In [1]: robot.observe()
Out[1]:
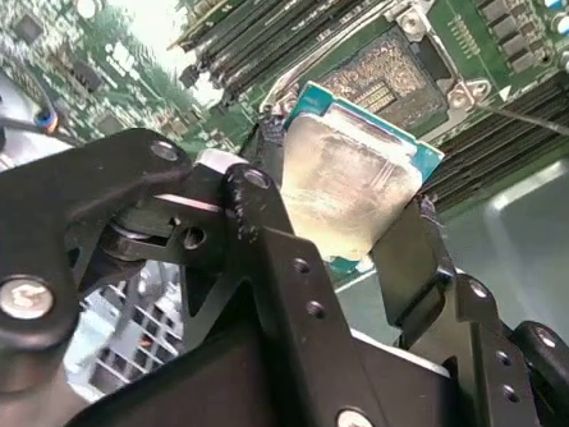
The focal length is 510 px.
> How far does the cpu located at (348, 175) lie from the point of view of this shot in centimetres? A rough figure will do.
Approx. 14 centimeters.
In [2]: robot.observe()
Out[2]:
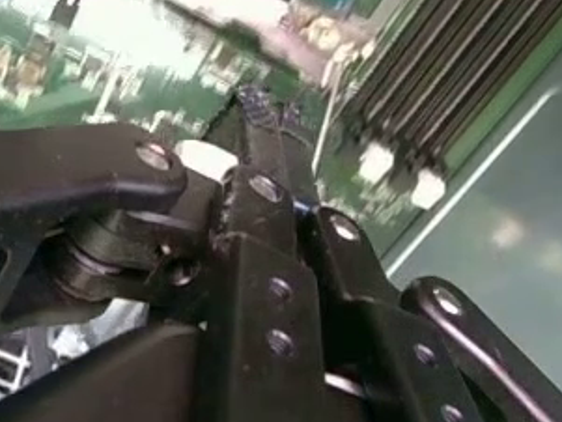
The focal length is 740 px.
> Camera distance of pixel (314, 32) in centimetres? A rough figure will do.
Approx. 22 centimeters.
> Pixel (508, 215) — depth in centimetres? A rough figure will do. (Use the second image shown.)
Approx. 23 centimeters.
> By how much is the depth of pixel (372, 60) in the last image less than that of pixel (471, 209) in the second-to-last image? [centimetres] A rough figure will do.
6 centimeters.
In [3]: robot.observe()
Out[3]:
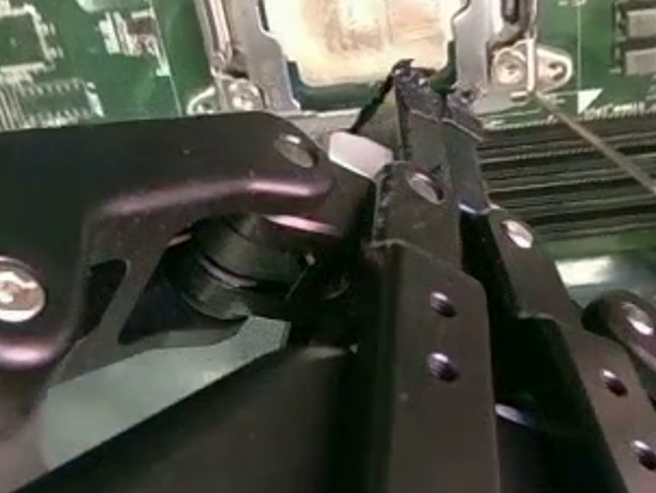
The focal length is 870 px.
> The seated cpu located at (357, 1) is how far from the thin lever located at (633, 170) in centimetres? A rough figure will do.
Approx. 9 centimeters.
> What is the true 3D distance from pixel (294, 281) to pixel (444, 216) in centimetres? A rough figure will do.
Approx. 2 centimeters.
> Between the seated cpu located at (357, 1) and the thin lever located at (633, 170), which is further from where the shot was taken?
The thin lever.
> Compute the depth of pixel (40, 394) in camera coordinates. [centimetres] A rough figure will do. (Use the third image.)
Approx. 7 centimeters.
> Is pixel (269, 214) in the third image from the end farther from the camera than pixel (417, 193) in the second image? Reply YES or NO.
NO.
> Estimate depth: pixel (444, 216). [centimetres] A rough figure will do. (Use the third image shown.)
Approx. 12 centimeters.
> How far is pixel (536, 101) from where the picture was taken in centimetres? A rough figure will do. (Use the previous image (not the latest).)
Approx. 24 centimeters.
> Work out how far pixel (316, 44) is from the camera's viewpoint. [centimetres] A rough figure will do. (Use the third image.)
Approx. 21 centimeters.
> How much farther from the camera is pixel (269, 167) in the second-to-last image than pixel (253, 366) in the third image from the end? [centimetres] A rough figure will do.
7 centimeters.
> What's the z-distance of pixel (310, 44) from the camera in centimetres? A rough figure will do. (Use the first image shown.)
Approx. 24 centimeters.
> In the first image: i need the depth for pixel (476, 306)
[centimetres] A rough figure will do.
Approx. 11 centimeters.
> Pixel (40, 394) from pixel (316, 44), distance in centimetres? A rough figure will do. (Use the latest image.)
Approx. 15 centimeters.
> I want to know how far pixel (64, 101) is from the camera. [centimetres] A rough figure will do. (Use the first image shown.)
Approx. 27 centimeters.
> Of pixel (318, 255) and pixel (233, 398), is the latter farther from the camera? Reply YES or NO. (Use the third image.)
NO.
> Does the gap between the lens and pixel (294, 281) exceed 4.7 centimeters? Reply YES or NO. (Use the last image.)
YES.
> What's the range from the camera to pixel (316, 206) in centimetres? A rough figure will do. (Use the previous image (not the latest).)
Approx. 13 centimeters.
